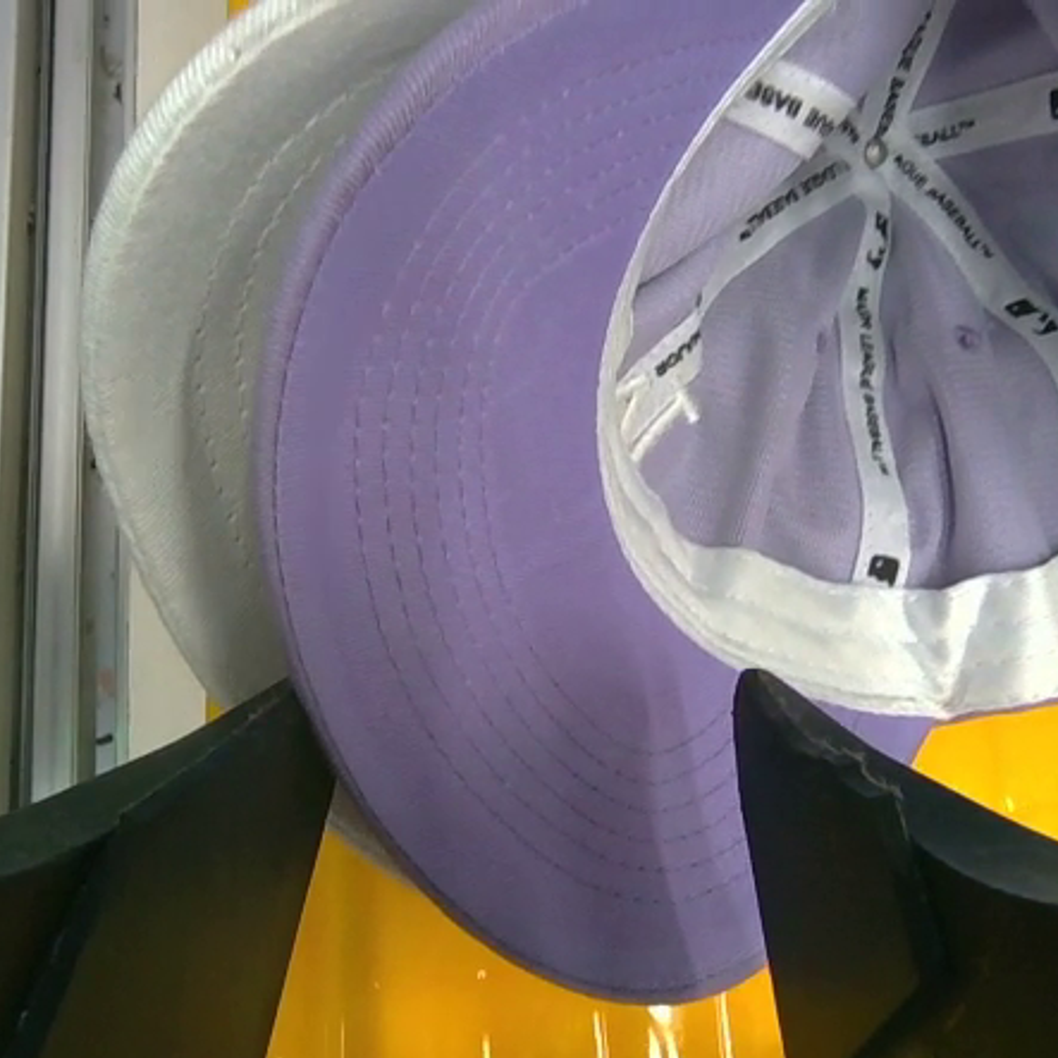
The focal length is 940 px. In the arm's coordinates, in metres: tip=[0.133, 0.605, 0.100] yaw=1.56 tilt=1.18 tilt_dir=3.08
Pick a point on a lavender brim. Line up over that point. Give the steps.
Lavender brim: pixel (457, 600)
Going straight down, the gripper lands at: (534, 691)
Offset right in the picture ≈ -0.012 m
Offset up in the picture ≈ 0.008 m
Picture right, in the arm's axes = (cos(yaw), sin(yaw)) = (cos(1.56), sin(1.56)) = (0.011, 1.000)
Picture up, in the arm's axes = (-sin(yaw), cos(yaw)) = (-1.000, 0.011)
Move = offset right · picture right + offset up · picture up = -0.012 · (0.011, 1.000) + 0.008 · (-1.000, 0.011) = (-0.008, -0.012) m
Goal = tip + move = (0.133, 0.605) + (-0.008, -0.012) = (0.125, 0.593) m
Distance to move = √((-0.008)² + (-0.012)²) = 0.014 m
Lined up before the move (within 0.02 m)? 0.014 < 0.02, so yes
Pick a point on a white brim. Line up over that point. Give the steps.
White brim: pixel (170, 359)
Going straight down, the gripper lands at: (534, 691)
Offset right in the picture ≈ -0.049 m
Offset up in the picture ≈ 0.033 m
Picture right, in the arm's axes = (cos(yaw), sin(yaw)) = (cos(1.56), sin(1.56)) = (0.011, 1.000)
Picture up, in the arm's axes = (-sin(yaw), cos(yaw)) = (-1.000, 0.011)
Move = offset right · picture right + offset up · picture up = -0.049 · (0.011, 1.000) + 0.033 · (-1.000, 0.011) = (-0.034, -0.049) m
Goal = tip + move = (0.133, 0.605) + (-0.034, -0.049) = (0.099, 0.556) m
Distance to move = √((-0.034)² + (-0.049)²) = 0.060 m
Lined up before the move (within 0.02 m)? 0.060 ≥ 0.02, so no
